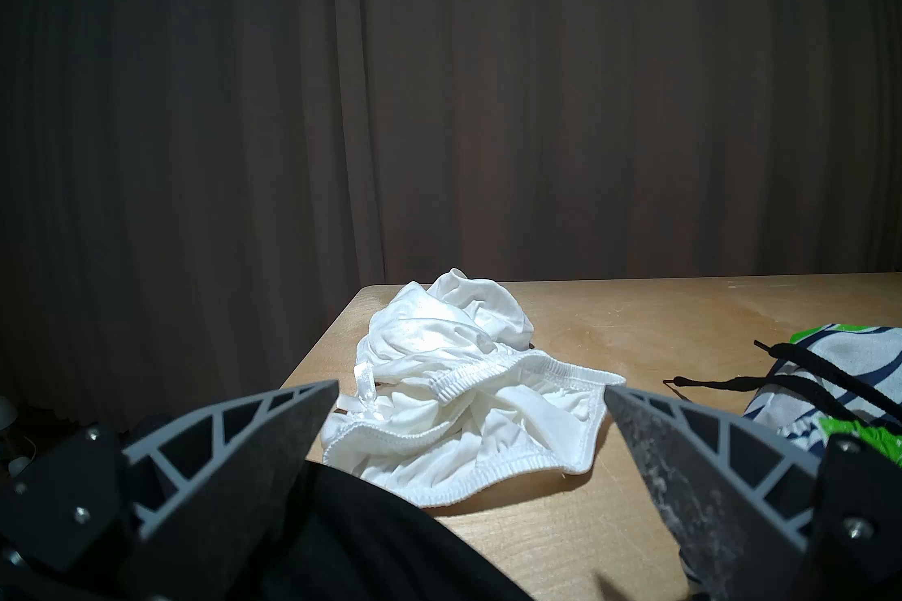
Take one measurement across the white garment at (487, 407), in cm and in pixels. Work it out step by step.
True span: about 17.0 cm
Edges: (357, 349), (593, 455)
Apparent span = sqrt((593 - 357)^2 + (455 - 349)^2) = 259 px
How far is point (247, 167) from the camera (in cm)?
100.3
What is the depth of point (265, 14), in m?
0.904
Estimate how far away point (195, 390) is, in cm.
119.7
